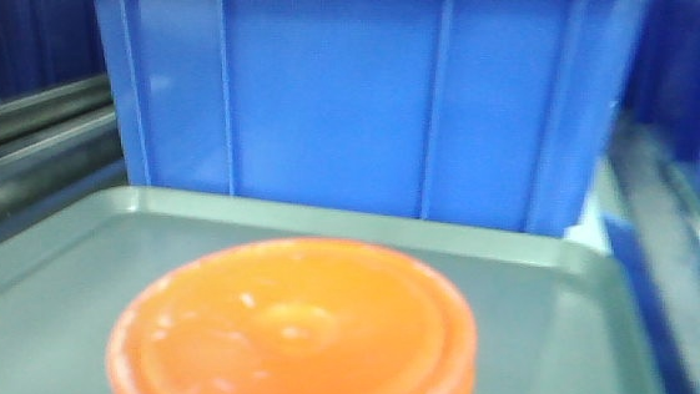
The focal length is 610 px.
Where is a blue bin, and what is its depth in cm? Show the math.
Position in the image: (454, 111)
Edge pixels: (119, 117), (612, 117)
Span in pixels = 612 - 119 = 493 px
Real span ~ 32.2 cm
Depth = focal length * real span / span in pixels = 610 * 32.2 / 493 = 39.8 cm
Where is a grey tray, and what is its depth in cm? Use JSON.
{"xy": [5, 389], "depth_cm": 28.5}
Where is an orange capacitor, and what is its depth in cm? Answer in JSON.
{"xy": [291, 374], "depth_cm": 7.0}
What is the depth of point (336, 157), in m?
0.416
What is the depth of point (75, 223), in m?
0.419
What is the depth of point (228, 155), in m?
0.434
